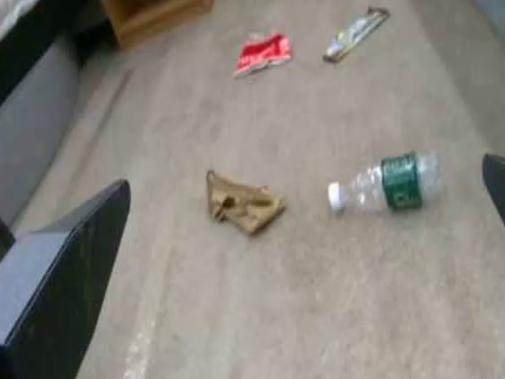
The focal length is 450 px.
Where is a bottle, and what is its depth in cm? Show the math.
Position in the image: (400, 183)
Edges: (328, 192), (439, 177)
Size in the image = sqrt((439 - 328)**2 + (192 - 177)**2) = 112 px
Actual size ~ 17.3 cm
Distance from the camera = focal length * actual size / size in the image = 450 * 17.3 / 112 = 69.5 cm
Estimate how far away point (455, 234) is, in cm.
63.4
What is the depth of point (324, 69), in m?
1.112
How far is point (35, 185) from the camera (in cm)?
125.4
